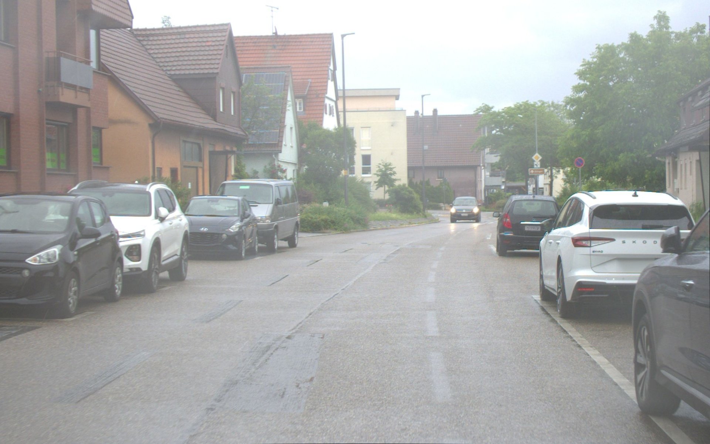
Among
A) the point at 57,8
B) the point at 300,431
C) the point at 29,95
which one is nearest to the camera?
the point at 300,431

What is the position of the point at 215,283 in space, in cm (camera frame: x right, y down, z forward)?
(-238, 114, 2190)

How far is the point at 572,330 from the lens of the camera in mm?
14927

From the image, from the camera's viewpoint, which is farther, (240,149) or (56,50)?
(240,149)

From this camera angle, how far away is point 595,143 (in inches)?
2303

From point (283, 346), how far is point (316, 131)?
64.5m

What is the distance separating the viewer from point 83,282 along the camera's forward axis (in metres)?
15.3

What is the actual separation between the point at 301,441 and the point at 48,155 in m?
25.6

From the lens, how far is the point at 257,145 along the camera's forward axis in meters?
58.1

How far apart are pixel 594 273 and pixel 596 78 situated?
45.6 meters

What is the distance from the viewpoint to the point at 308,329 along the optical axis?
574 inches

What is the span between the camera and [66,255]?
1512 centimetres

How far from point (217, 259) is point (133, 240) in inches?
419

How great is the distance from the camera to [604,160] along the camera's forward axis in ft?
203

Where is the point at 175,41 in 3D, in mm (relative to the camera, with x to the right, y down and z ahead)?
(-7721, -7619, 55159)

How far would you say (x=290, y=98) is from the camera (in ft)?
200

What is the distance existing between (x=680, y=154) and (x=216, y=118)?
60.7 feet

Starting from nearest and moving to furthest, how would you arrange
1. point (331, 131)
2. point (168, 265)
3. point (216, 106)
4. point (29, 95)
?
point (168, 265)
point (29, 95)
point (216, 106)
point (331, 131)

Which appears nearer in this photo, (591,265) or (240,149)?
(591,265)

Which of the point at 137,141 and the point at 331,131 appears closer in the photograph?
the point at 137,141

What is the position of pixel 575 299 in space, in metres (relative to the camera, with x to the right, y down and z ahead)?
(2.74, 1.00, 15.58)

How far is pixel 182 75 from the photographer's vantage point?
53360 millimetres

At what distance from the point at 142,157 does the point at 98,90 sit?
804cm
